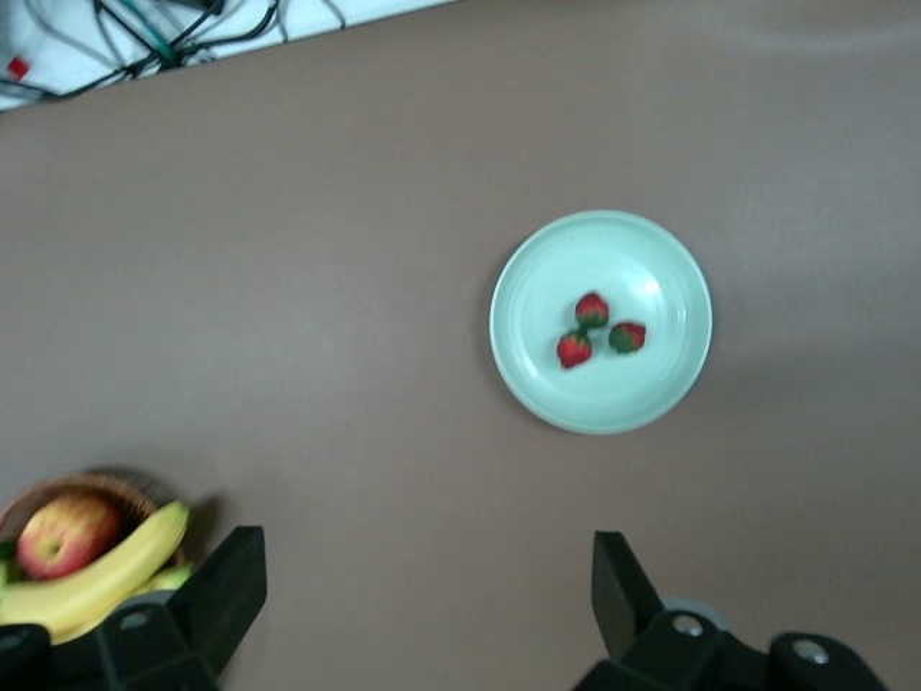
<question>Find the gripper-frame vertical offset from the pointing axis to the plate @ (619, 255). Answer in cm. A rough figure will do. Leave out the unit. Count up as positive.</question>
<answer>+12</answer>
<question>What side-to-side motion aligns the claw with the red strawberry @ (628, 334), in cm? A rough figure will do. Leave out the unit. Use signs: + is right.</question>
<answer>+15</answer>
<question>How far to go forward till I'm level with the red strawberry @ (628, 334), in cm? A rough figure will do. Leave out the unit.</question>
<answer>34</answer>
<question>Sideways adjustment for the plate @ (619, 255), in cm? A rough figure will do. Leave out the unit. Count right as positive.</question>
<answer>+15</answer>
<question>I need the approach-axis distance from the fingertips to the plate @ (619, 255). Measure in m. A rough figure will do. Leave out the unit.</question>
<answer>0.37</answer>
